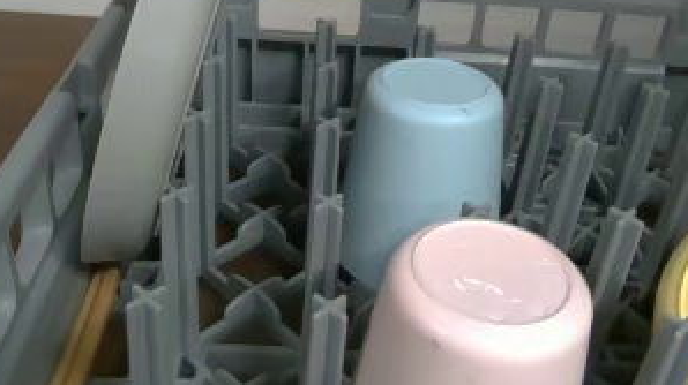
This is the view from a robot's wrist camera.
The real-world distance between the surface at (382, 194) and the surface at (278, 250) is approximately 84 mm.
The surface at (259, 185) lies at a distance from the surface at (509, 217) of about 133 mm.
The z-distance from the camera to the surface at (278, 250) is 371 mm.
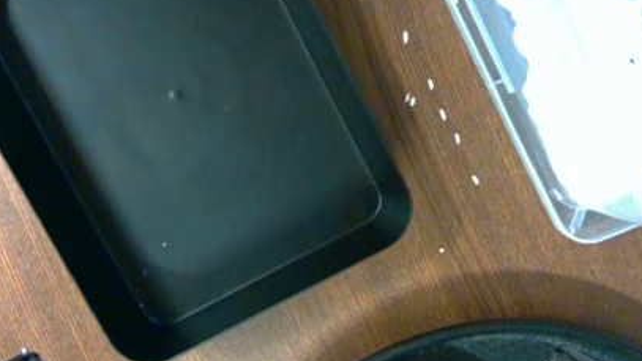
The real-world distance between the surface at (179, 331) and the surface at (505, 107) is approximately 246 mm.
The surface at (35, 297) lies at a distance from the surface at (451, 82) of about 294 mm.
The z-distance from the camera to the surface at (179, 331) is 311 mm.
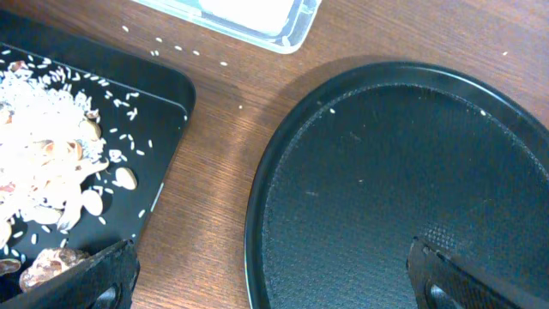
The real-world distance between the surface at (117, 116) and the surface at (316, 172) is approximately 182 mm.
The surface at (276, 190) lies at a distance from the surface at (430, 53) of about 257 mm.
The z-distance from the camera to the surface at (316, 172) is 256 mm.
